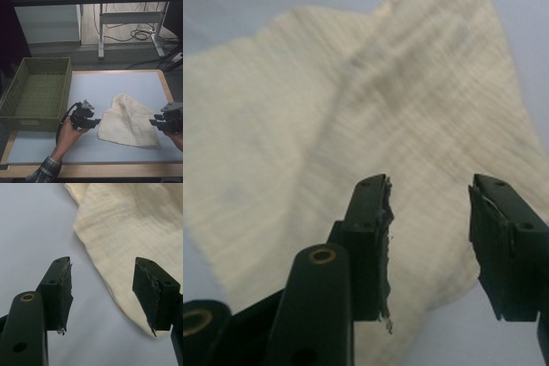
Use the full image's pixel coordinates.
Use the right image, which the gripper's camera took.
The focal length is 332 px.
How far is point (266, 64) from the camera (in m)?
0.249
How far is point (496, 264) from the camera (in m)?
0.084
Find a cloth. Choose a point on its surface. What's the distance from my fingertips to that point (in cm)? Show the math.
Where the fingertips would meet: at (428, 208), depth ≈ 11.2 cm
Cloth: at (339, 144), depth ≈ 22.2 cm
Ahead = object depth - fingertip depth = 22.2 - 11.2 = 11.0 cm
Right of the fingertips ≈ -5.1 cm
Down from the fingertips ≈ -3.5 cm
Distance = √(ahead² + right² + down²) = √(11.0² + (-5.1)² + (-3.5)²) = 12.6 cm
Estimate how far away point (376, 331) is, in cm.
17.4
